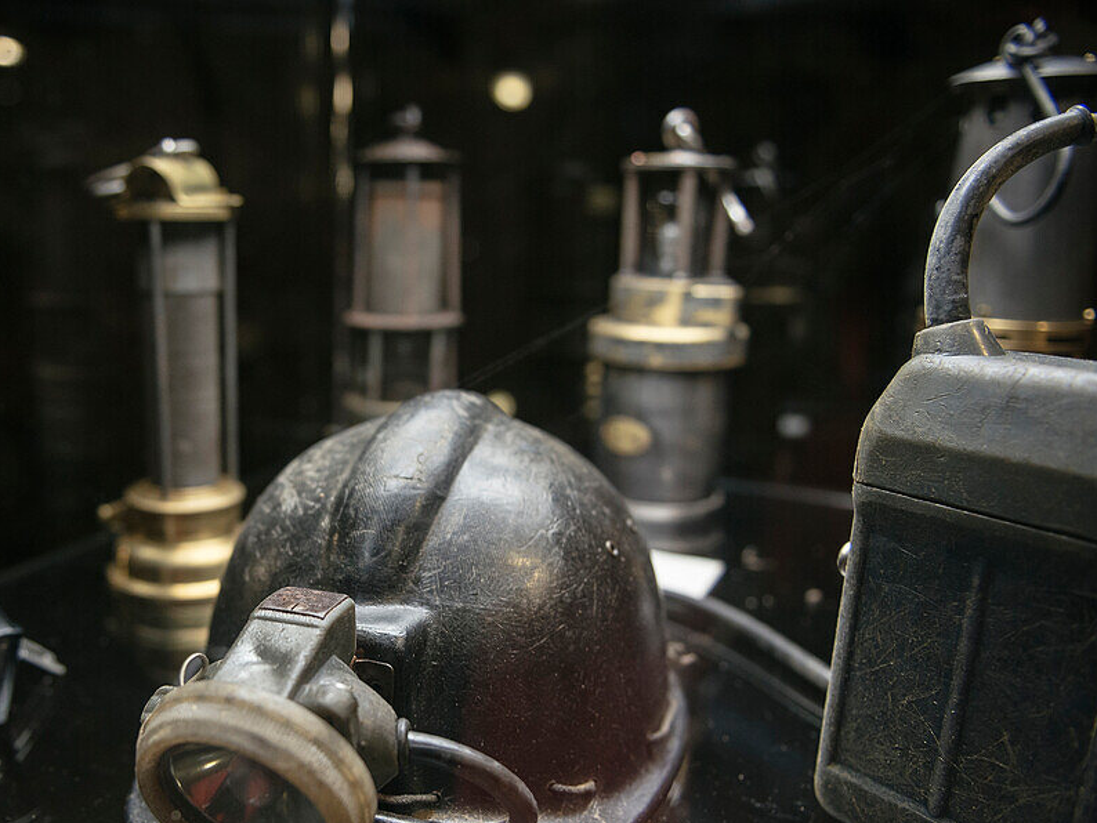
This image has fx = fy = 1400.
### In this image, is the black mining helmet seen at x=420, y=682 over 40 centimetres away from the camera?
yes

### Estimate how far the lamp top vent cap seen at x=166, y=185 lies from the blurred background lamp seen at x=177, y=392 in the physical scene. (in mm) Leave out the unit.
111

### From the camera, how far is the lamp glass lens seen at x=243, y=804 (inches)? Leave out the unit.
18.5

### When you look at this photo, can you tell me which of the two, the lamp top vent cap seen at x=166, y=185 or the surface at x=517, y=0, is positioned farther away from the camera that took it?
surface at x=517, y=0

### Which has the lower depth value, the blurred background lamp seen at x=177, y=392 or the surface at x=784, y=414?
blurred background lamp seen at x=177, y=392

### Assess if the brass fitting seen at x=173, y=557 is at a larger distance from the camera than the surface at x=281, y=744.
yes

